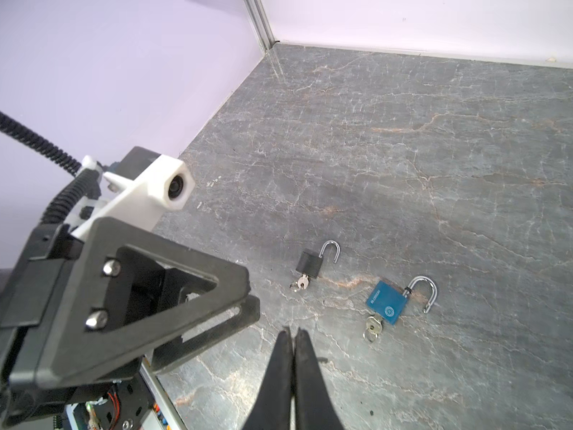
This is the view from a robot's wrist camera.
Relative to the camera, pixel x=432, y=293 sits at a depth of 294 millimetres.
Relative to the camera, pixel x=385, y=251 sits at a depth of 334 millimetres.
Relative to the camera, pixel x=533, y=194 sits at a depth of 300 millimetres.
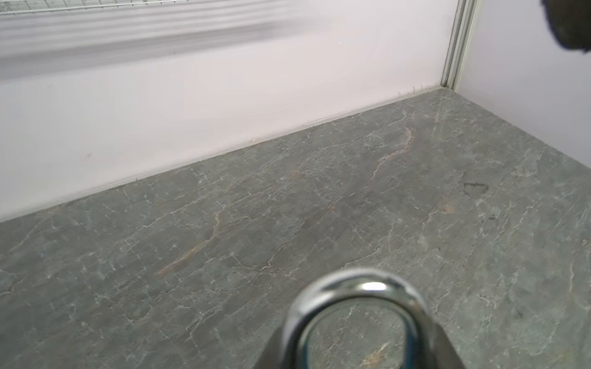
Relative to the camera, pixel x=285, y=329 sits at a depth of 78 millimetres.
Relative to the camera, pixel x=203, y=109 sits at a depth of 579 millimetres.
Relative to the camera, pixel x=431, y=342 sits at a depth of 72 millimetres.
